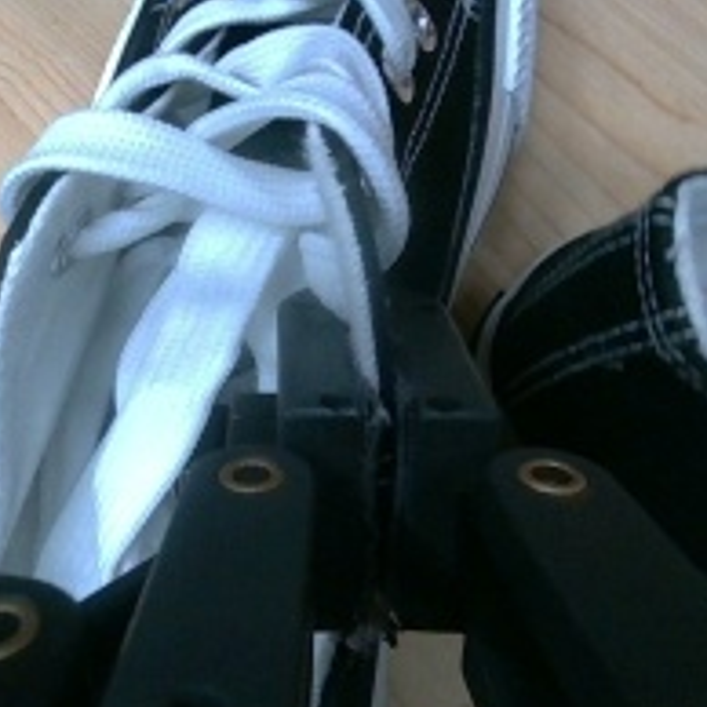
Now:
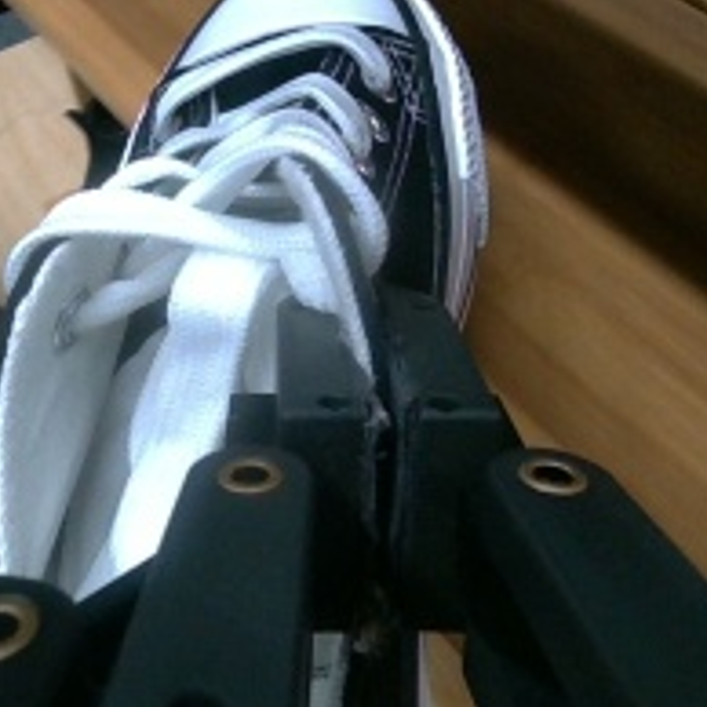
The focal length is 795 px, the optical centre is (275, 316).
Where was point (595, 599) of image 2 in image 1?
on the gripper
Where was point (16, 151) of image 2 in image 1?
out of view
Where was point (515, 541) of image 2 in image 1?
on the gripper
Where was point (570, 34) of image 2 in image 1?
out of view
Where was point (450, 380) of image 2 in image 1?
on the gripper
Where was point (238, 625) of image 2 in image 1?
on the gripper
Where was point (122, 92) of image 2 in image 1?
out of view
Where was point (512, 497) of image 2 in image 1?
on the gripper
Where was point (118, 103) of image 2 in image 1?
out of view
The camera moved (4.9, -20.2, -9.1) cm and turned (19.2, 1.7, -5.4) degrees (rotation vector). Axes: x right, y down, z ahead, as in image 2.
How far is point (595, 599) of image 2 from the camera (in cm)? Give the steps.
Match in image 1: it moves with the camera, so can't triangulate
Estimated depth ≈ 5.7 cm
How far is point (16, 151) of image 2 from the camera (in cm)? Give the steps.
Match in image 1: out of view, so can't triangulate
Estimated depth ≈ 53.3 cm
